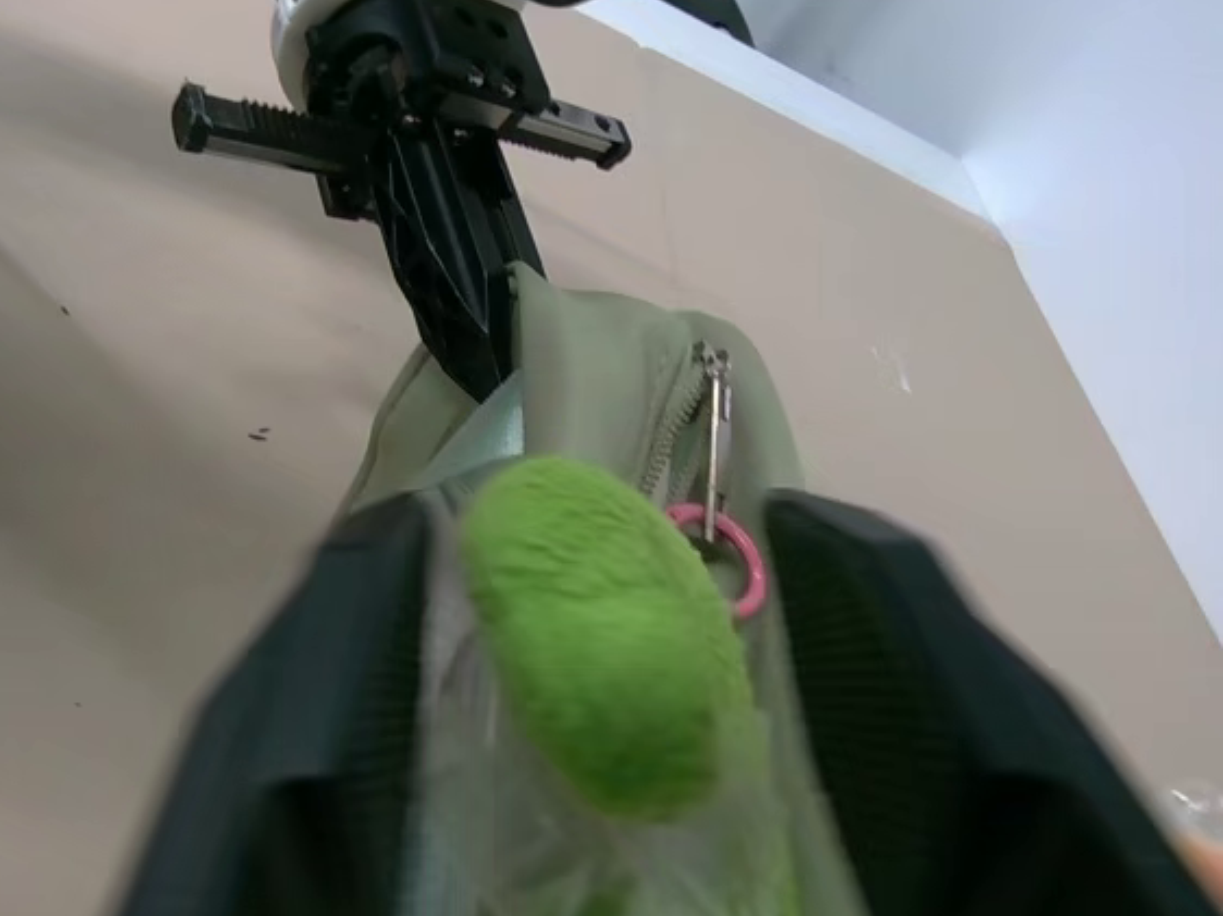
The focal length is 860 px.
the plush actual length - 40 mm
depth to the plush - 82 mm
